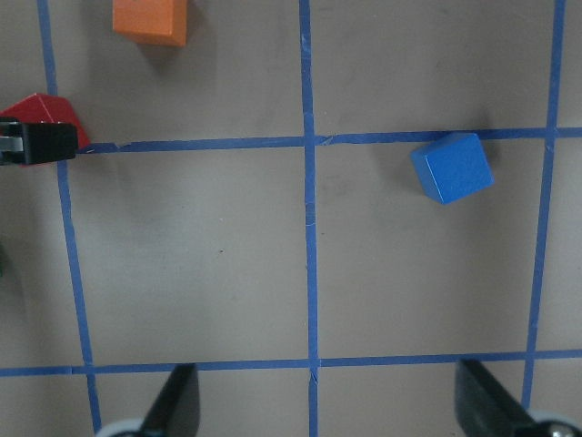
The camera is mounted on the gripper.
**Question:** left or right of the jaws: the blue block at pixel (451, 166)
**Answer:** right

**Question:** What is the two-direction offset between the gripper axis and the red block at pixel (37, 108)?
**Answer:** left: 23.1 centimeters, up: 12.9 centimeters

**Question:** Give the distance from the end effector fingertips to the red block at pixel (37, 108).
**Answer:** roughly 34.1 centimeters

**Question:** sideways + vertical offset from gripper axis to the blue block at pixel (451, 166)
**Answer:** right: 12.6 centimeters, up: 8.0 centimeters

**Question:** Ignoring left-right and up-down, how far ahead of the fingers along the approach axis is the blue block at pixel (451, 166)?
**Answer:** roughly 21.9 centimeters

